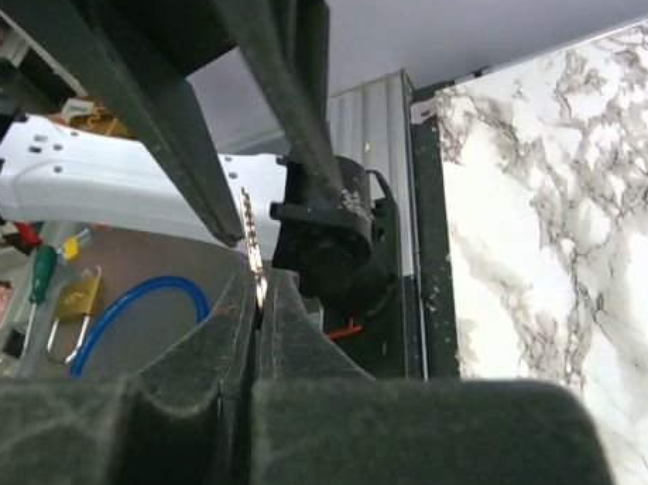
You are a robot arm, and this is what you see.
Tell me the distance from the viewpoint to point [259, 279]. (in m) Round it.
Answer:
0.14 m
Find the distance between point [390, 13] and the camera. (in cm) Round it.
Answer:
59 cm
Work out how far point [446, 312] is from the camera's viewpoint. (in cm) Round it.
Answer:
45 cm
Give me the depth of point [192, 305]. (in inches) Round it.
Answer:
23 in
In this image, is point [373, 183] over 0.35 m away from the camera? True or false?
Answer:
true
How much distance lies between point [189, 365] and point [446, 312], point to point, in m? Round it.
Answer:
0.39 m
